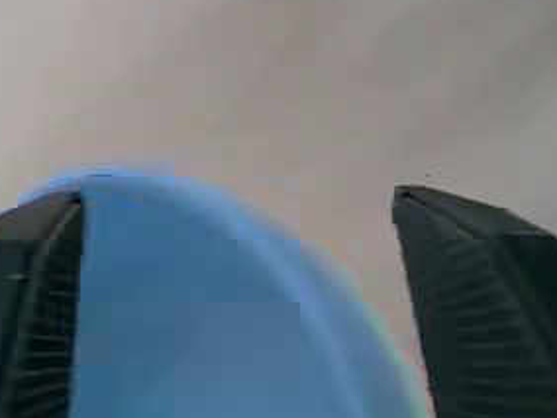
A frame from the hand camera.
From the viewpoint of this photo, the spot at pixel (538, 252) is 8.0 cm away.
The camera's distance to the spot at pixel (232, 26) comes out to 30.2 cm.
The estimated depth of the spot at pixel (540, 326) from the camera is 7.1 cm.
For the spot at pixel (340, 112) versus the spot at pixel (461, 271), closer to the camera is the spot at pixel (461, 271).
Seen from the camera, the spot at pixel (214, 55) lies at a depth of 29.9 cm.
By my estimate, the spot at pixel (279, 59) is 28.6 cm from the camera.
